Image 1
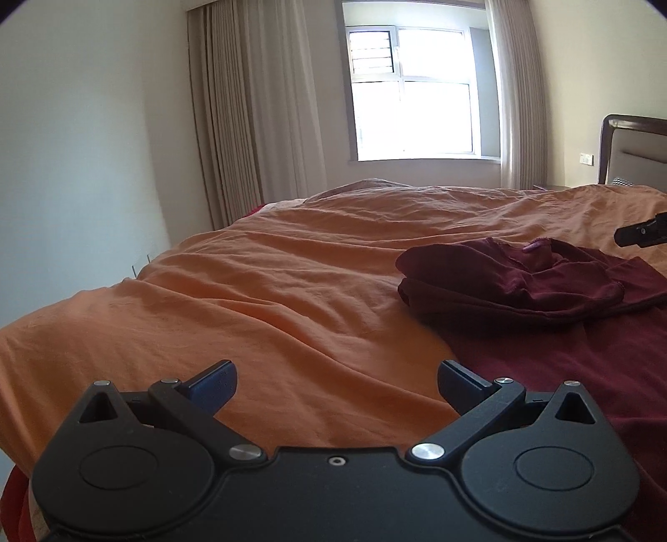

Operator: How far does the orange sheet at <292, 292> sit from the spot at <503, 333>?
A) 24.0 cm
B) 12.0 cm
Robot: A
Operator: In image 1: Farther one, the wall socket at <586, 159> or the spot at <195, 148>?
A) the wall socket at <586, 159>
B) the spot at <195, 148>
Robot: B
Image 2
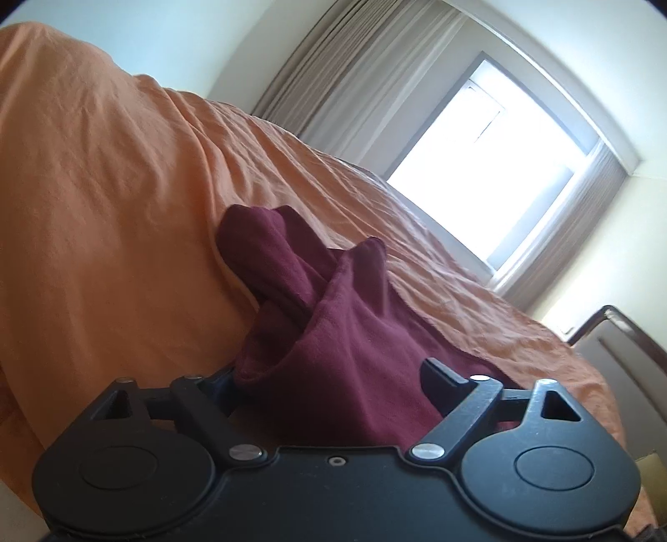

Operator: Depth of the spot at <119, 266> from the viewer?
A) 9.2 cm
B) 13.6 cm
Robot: B
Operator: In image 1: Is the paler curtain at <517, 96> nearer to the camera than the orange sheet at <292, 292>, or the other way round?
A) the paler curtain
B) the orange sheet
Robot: B
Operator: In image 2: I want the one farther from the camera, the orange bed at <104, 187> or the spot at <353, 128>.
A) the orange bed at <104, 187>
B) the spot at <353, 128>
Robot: B
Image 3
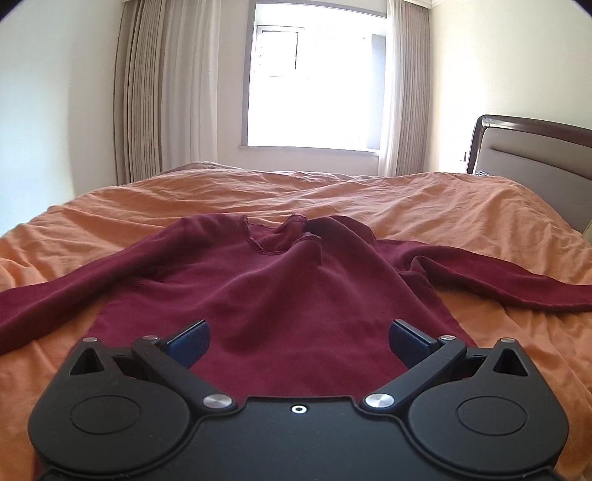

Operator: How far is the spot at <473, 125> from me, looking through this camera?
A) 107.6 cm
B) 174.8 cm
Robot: B
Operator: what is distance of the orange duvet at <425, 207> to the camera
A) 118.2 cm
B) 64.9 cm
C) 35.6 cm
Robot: B
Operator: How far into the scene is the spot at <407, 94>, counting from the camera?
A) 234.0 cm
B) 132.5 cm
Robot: A
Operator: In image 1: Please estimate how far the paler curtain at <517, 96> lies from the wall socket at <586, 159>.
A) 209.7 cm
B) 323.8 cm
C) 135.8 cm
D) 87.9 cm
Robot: D
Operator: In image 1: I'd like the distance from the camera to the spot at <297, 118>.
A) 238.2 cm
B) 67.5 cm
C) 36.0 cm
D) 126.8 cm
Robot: A
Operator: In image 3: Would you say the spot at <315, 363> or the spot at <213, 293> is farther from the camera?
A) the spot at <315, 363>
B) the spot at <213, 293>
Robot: B
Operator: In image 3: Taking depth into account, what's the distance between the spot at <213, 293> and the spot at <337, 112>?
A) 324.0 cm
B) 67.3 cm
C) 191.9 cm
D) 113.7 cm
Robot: A
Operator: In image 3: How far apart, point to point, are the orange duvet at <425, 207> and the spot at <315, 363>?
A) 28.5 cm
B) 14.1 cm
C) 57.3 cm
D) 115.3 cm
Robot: C
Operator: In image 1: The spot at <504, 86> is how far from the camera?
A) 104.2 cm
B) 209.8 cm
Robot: B
